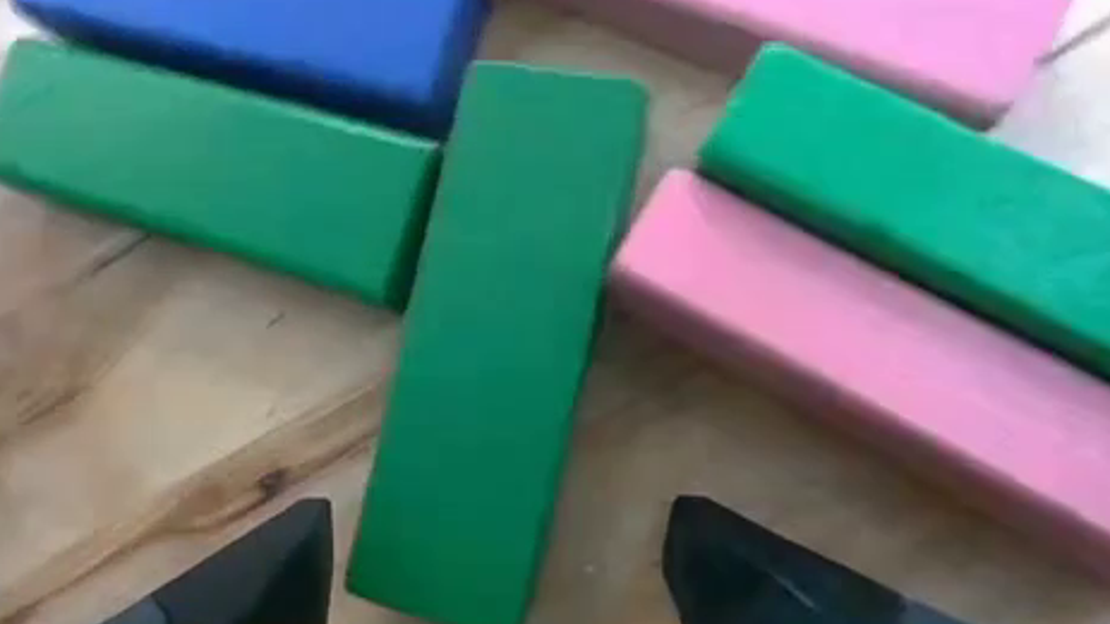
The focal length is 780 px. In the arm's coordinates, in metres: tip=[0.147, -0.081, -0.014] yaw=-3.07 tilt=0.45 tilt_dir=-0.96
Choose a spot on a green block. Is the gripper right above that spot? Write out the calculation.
Green block: at (497, 346)
Going straight down, the gripper lands at: (515, 538)
Error right in the image ≈ 0.001 m
Error up in the image ≈ 0.025 m
Image right, in the arm's axes = (cos(yaw), sin(yaw)) = (cos(-3.07), sin(-3.07)) = (-0.997, -0.072)
Image up, in the arm's axes = (-sin(yaw), cos(yaw)) = (0.072, -0.997)
Move = error right × image right + error up × image up = 0.001 × (-0.997, -0.072) + 0.025 × (0.072, -0.997) = (0.001, -0.025) m
Goal = tip + move = (0.147, -0.081) + (0.001, -0.025) = (0.148, -0.106) m
Distance to move = √(0.001² + (-0.025)²) = 0.025 m
Lined up (within 0.02 m)? 0.025 ≥ 0.02, so no
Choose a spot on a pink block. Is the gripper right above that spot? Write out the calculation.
Pink block: at (871, 397)
Going straight down, the gripper lands at: (515, 538)
Error right in the image ≈ 0.041 m
Error up in the image ≈ 0.018 m
Image right, in the arm's axes = (cos(yaw), sin(yaw)) = (cos(-3.07), sin(-3.07)) = (-0.997, -0.072)
Image up, in the arm's axes = (-sin(yaw), cos(yaw)) = (0.072, -0.997)
Move = error right × image right + error up × image up = 0.041 × (-0.997, -0.072) + 0.018 × (0.072, -0.997) = (-0.040, -0.021) m
Goal = tip + move = (0.147, -0.081) + (-0.040, -0.021) = (0.107, -0.102) m
Distance to move = √((-0.040)² + (-0.021)²) = 0.045 m
Lined up (within 0.02 m)? 0.045 ≥ 0.02, so no
